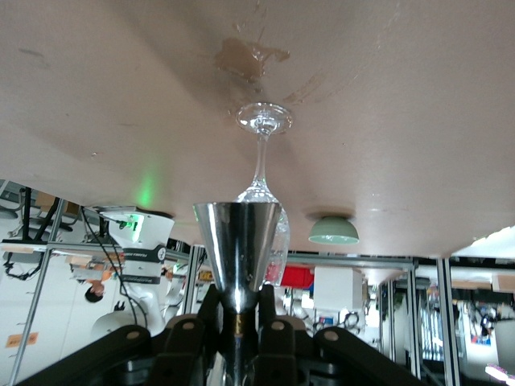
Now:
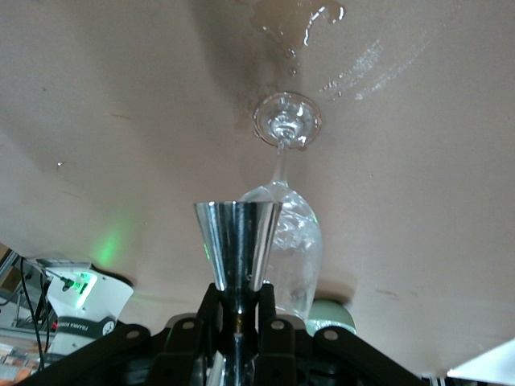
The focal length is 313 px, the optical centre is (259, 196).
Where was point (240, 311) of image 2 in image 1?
moved
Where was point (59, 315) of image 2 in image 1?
[123, 247]
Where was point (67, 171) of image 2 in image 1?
[99, 158]
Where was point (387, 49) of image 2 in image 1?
[331, 73]
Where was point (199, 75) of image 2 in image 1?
[184, 98]
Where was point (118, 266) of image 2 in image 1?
[157, 206]
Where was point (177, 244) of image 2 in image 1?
[200, 192]
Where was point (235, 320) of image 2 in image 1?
moved
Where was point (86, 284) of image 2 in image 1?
[136, 222]
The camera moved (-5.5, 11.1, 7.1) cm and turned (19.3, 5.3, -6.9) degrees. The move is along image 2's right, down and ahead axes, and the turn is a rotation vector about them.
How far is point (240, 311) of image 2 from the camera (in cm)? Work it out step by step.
Match in image 1: it moved, so can't triangulate
Depth by eye ≈ 13.6 cm
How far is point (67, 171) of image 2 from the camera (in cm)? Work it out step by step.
Match in image 1: (99, 158)
Lens distortion: small
With the camera's turn undone = (99, 158) rotated by (-19.3, -5.3, 6.9) degrees = (59, 243)
Disparity in y = 243 - 171 = 72 px
Pixels from centre = 243 - 196 = 47 px
Depth = (focal length * move down - pixels from centre * move ahead) / disparity = (313 * 11.1 - 47 * 7.1) / 72 = (3474.3 - 333.7) / 72 = 3140.6 / 72 = 43.6 cm
